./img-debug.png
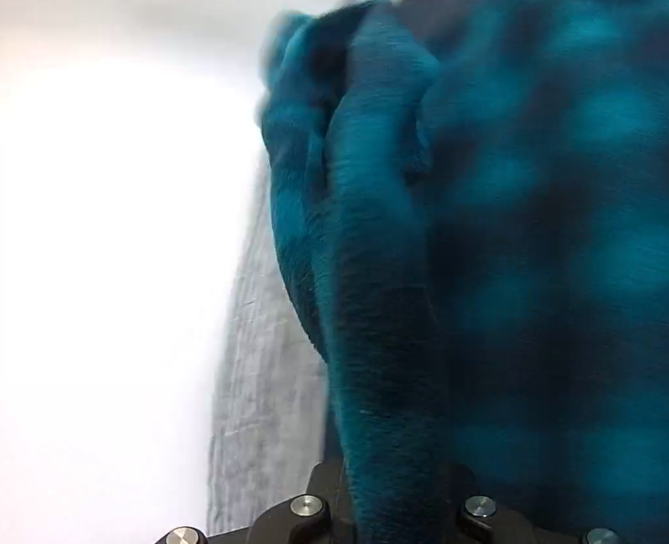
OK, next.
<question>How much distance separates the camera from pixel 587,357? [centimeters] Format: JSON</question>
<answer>{"value_cm": 9.1}</answer>
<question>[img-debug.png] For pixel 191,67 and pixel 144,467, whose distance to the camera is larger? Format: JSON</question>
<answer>{"value": "pixel 191,67"}</answer>
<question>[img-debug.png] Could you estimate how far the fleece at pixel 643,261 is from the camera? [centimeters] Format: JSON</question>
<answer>{"value_cm": 7.8}</answer>
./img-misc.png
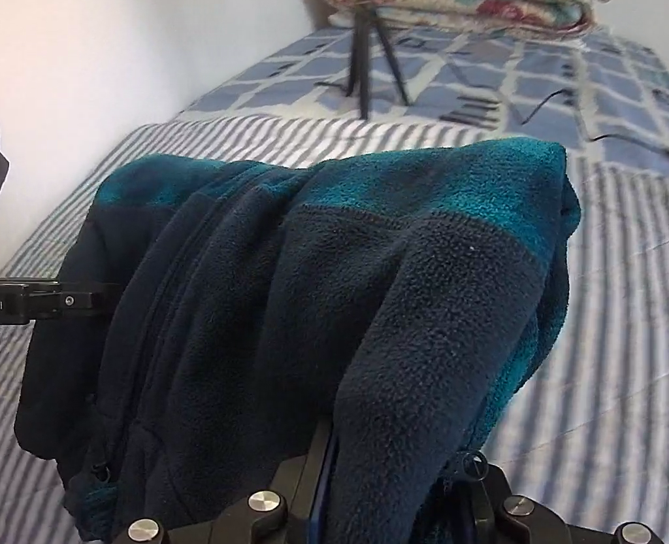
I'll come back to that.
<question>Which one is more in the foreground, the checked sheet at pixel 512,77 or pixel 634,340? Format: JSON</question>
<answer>{"value": "pixel 634,340"}</answer>
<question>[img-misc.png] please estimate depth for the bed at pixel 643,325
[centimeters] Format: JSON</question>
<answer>{"value_cm": 26.4}</answer>
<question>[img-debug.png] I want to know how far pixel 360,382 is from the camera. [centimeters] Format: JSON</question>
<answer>{"value_cm": 8.0}</answer>
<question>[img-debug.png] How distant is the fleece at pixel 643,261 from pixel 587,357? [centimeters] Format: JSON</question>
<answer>{"value_cm": 3.0}</answer>
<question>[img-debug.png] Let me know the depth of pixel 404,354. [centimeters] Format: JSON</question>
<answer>{"value_cm": 8.1}</answer>
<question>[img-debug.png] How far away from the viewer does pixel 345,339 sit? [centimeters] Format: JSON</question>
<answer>{"value_cm": 8.3}</answer>
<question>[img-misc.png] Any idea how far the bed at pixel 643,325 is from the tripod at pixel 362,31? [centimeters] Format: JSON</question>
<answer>{"value_cm": 49.4}</answer>
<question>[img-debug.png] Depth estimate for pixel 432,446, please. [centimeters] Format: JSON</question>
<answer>{"value_cm": 7.4}</answer>
